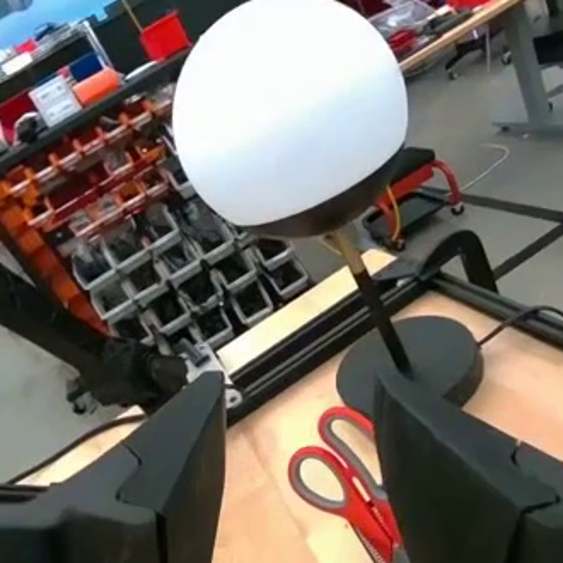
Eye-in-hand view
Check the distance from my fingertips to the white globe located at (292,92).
33.8 centimetres
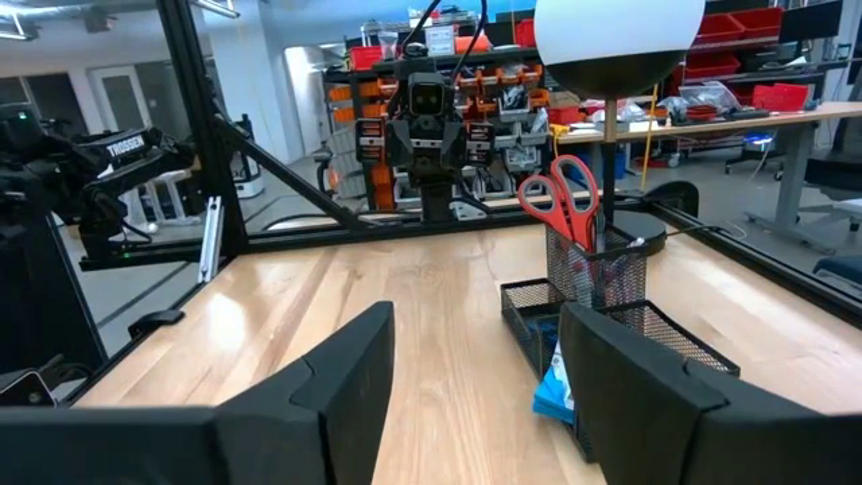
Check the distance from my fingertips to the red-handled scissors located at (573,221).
34.3 centimetres
